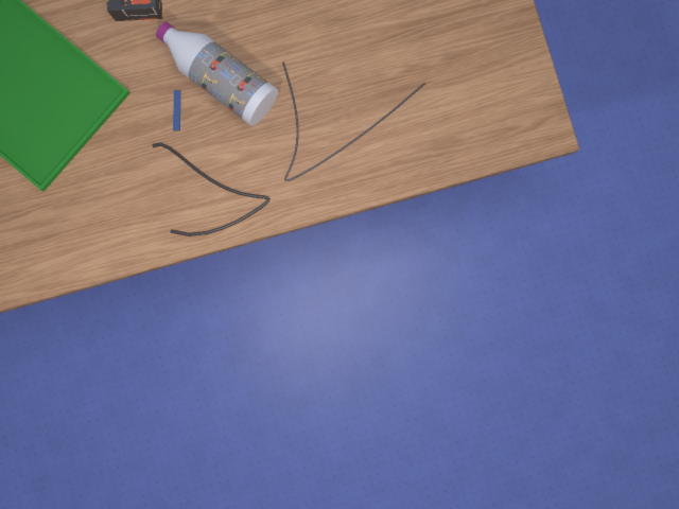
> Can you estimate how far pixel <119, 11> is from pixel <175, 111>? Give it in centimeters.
About 17.5 cm.
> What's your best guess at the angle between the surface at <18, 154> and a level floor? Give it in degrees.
About 0°.
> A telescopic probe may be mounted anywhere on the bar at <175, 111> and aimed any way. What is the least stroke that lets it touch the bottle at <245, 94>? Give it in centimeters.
About 2.8 cm.
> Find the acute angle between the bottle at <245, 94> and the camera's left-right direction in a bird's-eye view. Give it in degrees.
About 38°.
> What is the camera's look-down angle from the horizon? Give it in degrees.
About 86°.
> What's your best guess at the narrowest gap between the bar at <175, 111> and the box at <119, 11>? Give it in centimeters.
About 12.0 cm.
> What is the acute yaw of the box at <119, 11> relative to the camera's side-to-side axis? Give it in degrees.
About 3°.
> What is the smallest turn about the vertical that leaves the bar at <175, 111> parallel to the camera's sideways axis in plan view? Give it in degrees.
About 90°.
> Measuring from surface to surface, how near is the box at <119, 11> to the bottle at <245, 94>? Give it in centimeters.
About 2.7 cm.
